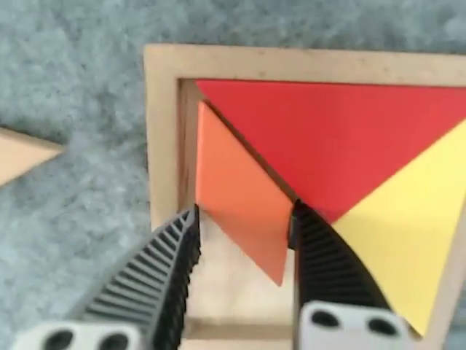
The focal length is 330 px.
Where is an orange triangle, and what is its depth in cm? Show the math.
Position in the image: (237, 197)
Edges: (213, 218), (265, 172)
Size in pixels = √((265 − 213)² + (218 − 172)²) = 69 px
Real size ≈ 2.6 cm
Depth = focal length × real size ÷ size in pixels = 330 × 2.6 ÷ 69 = 12.4 cm
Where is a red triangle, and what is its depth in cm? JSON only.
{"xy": [328, 139], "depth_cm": 11.2}
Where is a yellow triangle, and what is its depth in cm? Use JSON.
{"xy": [397, 249], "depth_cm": 12.7}
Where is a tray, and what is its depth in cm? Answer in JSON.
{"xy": [162, 131], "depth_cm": 10.8}
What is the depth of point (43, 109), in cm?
11.3
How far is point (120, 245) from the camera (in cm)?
13.0
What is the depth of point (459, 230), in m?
0.125
